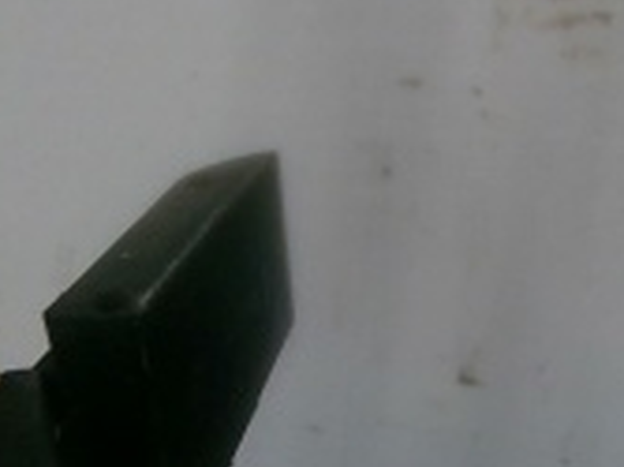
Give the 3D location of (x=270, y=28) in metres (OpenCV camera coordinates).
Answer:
(-0.013, -0.073, 0.291)

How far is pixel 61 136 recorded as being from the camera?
321 mm

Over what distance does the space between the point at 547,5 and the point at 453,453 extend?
0.156 metres

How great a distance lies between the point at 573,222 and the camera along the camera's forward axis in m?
0.260

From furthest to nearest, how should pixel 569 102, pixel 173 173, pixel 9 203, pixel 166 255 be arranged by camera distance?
pixel 9 203 → pixel 173 173 → pixel 569 102 → pixel 166 255

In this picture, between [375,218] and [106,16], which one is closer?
[375,218]

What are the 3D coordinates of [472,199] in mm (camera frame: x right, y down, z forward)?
(55, -11, 270)

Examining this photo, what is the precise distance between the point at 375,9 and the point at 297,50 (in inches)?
1.23

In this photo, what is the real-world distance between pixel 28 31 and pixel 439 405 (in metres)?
0.204

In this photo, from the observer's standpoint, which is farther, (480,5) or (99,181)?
(99,181)

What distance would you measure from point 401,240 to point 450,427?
0.066 metres

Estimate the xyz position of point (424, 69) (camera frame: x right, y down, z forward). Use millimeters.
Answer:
(38, -56, 273)

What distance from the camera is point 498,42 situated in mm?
264

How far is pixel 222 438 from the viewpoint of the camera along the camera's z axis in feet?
0.295

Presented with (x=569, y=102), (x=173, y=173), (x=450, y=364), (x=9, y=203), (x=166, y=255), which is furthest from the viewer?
(x=9, y=203)

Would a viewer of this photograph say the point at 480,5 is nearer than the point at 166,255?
No

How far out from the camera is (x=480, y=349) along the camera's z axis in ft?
0.897

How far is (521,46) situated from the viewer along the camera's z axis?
0.261 m

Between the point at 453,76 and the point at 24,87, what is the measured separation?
162mm

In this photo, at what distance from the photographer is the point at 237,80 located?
296 millimetres

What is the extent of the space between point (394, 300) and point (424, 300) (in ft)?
0.034

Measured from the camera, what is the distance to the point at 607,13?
251 millimetres

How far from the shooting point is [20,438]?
69 mm
